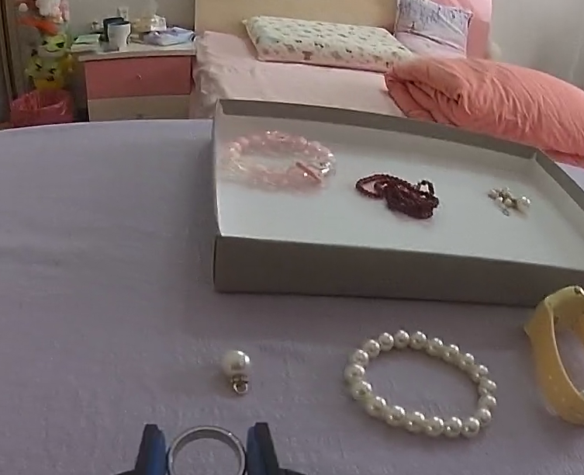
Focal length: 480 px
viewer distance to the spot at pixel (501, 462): 18.3 cm.
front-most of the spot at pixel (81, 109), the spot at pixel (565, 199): The spot at pixel (565, 199).
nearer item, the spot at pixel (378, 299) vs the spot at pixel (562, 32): The spot at pixel (378, 299).
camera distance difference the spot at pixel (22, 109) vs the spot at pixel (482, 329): 140.3 cm.
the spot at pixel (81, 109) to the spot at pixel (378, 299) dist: 199.8 cm.
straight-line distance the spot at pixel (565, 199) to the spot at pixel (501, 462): 30.7 cm.
